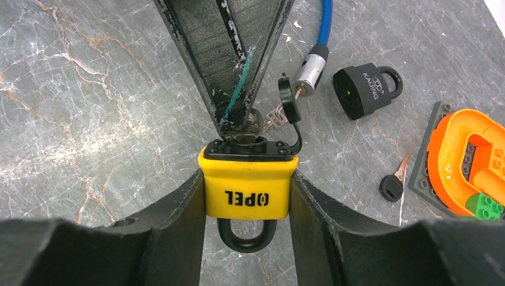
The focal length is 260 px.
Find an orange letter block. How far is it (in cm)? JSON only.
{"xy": [470, 155], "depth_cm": 31.5}
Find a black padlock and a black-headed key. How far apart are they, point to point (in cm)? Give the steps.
Black padlock: at (364, 89), depth ≈ 27.1 cm
Black-headed key: at (393, 186), depth ≈ 28.2 cm
Offset across the image ≈ 11.0 cm
Depth offset = 28.2 - 27.1 = 1.1 cm
Total distance = √(offset across the image² + depth offset²) = √(11.0² + 1.1²) = 11.1 cm
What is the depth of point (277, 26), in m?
0.106
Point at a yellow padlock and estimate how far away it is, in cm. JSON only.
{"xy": [247, 196], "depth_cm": 12.7}
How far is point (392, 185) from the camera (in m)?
0.282
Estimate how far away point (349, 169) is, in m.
0.278
